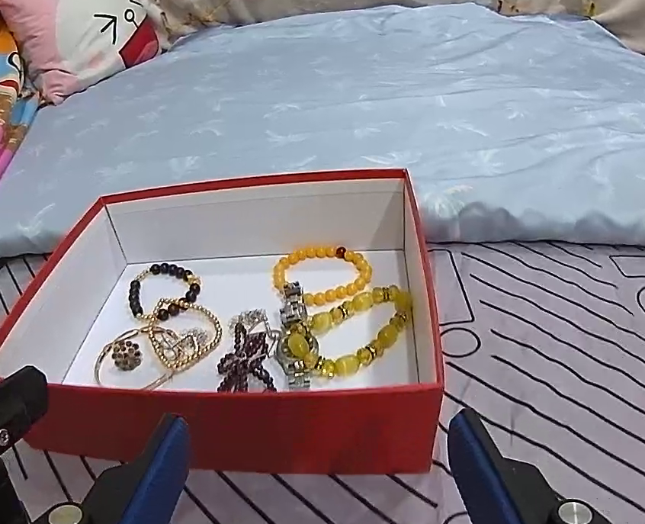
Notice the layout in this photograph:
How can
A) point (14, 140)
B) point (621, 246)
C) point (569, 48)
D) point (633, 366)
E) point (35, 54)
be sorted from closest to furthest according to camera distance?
point (633, 366) → point (621, 246) → point (14, 140) → point (35, 54) → point (569, 48)

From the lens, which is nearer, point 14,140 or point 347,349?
point 347,349

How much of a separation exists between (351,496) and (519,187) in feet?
0.857

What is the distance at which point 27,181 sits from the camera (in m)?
0.456

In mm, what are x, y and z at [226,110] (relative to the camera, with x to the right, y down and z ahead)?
(-113, -181, 536)

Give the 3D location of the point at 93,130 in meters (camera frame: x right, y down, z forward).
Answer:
(-0.300, -0.178, 0.557)

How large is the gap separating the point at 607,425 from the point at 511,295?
0.110m

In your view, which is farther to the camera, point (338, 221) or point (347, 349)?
point (338, 221)

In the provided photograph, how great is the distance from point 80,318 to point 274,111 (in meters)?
0.325

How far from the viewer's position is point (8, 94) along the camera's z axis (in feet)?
1.926

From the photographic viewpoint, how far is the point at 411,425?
177 mm

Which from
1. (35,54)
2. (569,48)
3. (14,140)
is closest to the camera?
(14,140)

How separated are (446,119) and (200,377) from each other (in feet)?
1.170

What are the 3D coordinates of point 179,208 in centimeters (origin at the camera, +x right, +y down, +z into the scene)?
(-10.4, -4.0, 33.5)

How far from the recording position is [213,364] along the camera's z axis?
0.889ft

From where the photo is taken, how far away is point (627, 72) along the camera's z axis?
697 mm

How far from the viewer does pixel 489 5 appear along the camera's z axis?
0.921 m

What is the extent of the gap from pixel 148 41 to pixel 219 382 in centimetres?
93.9

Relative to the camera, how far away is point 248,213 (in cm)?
33.5

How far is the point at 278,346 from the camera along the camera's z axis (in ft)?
0.878

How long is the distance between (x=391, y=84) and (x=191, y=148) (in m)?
0.277

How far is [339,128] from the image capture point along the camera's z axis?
459 mm
